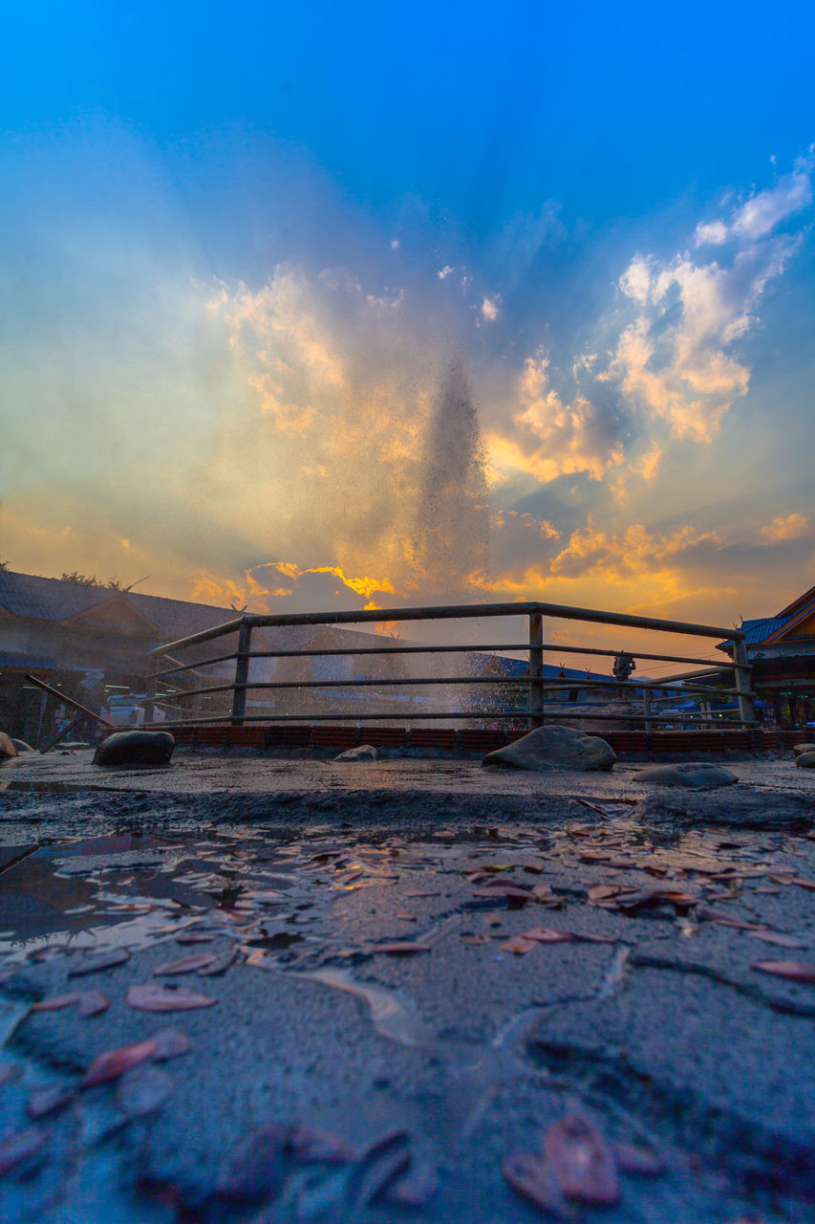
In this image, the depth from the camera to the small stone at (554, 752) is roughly 4231 millimetres.
